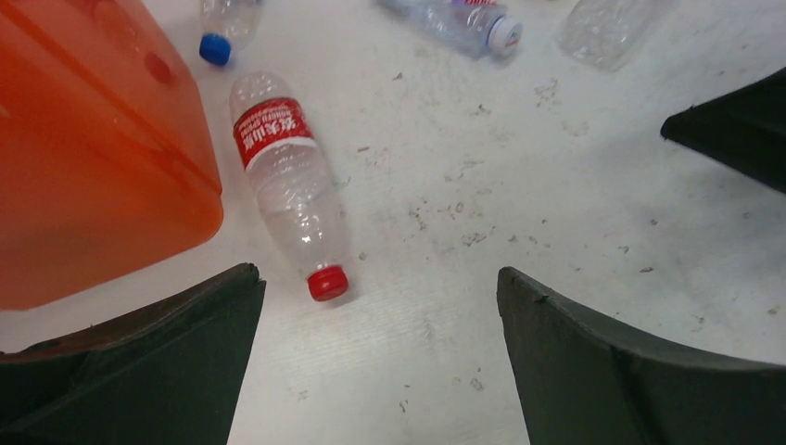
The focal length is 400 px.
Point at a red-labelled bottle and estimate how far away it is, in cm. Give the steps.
Location: (285, 162)
Endpoints: (257, 199), (330, 172)
Size in pixels = √((330 - 257)² + (199 - 172)²) = 78 px
True size ≈ 6.7 cm
Depth = focal length · true size / size in pixels = 400 · 6.7 / 78 = 34.4 cm
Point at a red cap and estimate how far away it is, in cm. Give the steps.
Location: (328, 283)
Endpoints: (310, 290), (346, 276)
Size in pixels = √((346 - 310)² + (290 - 276)²) = 39 px
True size ≈ 3.0 cm
Depth = focal length · true size / size in pixels = 400 · 3.0 / 39 = 30.8 cm
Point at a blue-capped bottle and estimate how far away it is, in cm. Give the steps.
Location: (233, 27)
Endpoints: (203, 31), (254, 33)
Size in pixels = √((254 - 203)² + (33 - 31)²) = 51 px
True size ≈ 5.4 cm
Depth = focal length · true size / size in pixels = 400 · 5.4 / 51 = 42.4 cm
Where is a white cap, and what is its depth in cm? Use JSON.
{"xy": [509, 28], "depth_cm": 38.1}
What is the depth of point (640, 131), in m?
0.379
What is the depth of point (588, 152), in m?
0.376
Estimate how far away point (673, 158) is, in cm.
36.7
